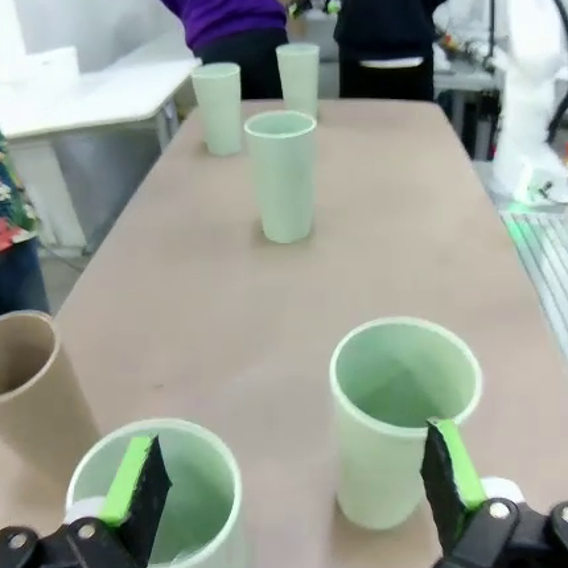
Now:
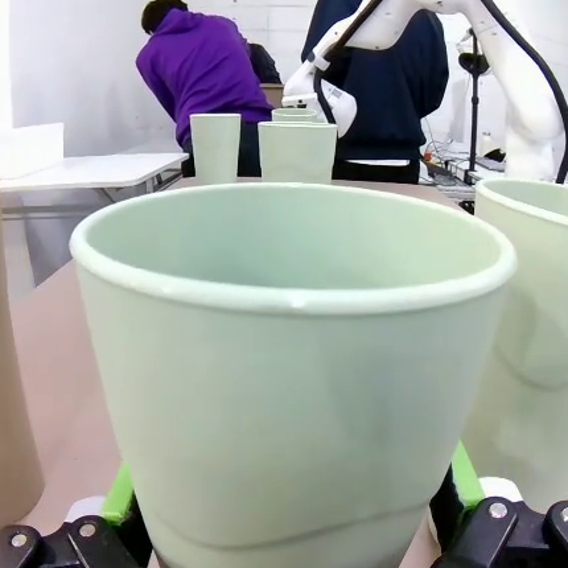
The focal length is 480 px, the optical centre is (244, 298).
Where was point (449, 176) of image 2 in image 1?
[469, 60]
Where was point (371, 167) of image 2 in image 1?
[383, 70]
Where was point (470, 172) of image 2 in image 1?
[489, 59]
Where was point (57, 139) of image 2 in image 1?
[71, 65]
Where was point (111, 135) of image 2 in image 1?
[125, 31]
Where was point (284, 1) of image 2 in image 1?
out of view
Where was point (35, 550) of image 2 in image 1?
on the gripper
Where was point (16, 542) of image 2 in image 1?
on the gripper
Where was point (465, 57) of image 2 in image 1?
out of view
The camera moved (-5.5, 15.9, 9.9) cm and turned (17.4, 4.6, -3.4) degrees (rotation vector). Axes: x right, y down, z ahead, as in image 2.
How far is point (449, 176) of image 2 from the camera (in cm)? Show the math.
Same point in image 1: (469, 60)
Lens distortion: too large to triangulate
Estimated depth: about 223.1 cm
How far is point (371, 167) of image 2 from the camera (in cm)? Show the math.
Same point in image 1: (383, 70)
Lens distortion: too large to triangulate
Estimated depth: about 144.2 cm
